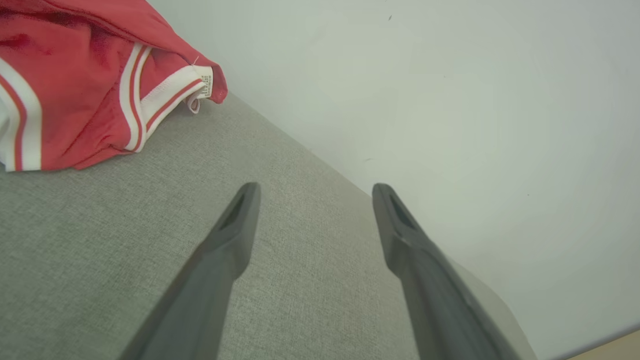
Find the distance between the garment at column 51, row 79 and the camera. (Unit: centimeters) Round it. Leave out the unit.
15
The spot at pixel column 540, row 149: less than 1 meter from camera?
yes
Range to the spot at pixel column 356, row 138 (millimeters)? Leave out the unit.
646
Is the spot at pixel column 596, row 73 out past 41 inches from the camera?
no
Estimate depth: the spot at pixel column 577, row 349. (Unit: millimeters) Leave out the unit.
1096
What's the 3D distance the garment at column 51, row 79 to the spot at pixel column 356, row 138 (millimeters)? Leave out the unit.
555
